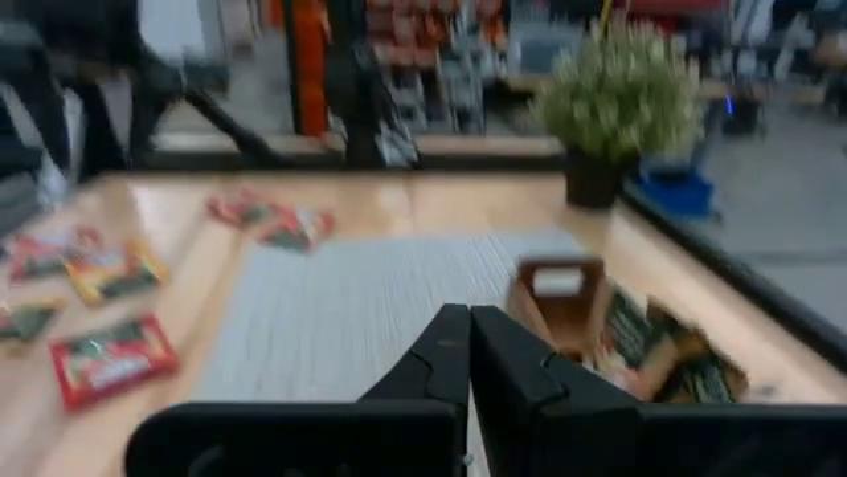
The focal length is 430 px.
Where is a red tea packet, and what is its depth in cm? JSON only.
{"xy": [242, 207], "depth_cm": 52.2}
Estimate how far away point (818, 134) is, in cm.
396.4
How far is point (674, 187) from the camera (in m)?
2.41
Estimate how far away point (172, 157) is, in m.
0.61
